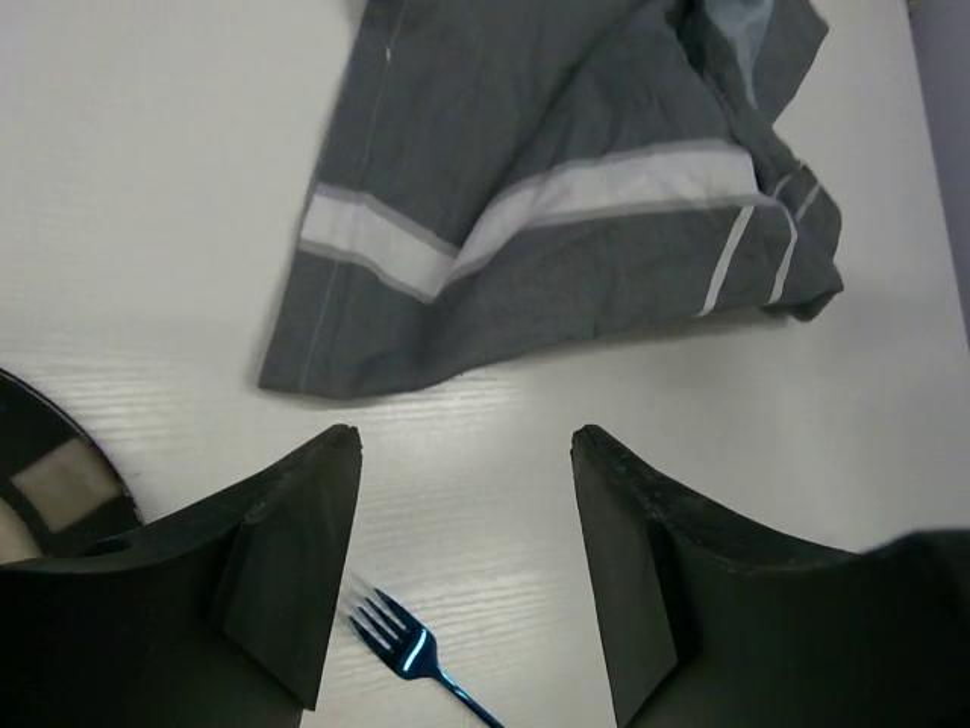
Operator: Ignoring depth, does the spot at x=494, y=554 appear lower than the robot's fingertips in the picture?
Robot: yes
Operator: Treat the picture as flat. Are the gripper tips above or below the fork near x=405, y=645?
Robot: above
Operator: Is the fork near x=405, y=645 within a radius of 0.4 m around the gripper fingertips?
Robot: yes
